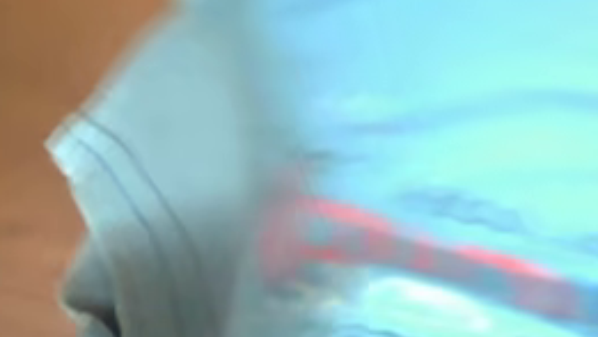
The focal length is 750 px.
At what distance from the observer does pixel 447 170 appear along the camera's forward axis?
1.253 ft

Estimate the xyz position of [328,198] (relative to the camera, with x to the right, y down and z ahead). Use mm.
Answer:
(13, 15, 381)

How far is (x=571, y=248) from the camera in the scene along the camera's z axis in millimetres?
373

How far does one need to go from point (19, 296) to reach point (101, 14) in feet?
0.568

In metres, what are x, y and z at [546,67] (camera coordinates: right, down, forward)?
(0.115, -0.048, 0.390)

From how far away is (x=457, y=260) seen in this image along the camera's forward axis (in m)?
0.373

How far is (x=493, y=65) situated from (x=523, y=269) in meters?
0.100

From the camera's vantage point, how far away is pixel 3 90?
1.391ft

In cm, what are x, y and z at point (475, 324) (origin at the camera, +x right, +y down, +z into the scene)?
(8.1, 7.4, 37.3)

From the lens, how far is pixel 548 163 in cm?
38.1

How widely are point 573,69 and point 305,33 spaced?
0.128 metres

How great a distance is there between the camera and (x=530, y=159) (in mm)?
382

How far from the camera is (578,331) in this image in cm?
37.0

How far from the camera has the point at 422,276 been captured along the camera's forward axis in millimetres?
373

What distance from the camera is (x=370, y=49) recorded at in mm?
397
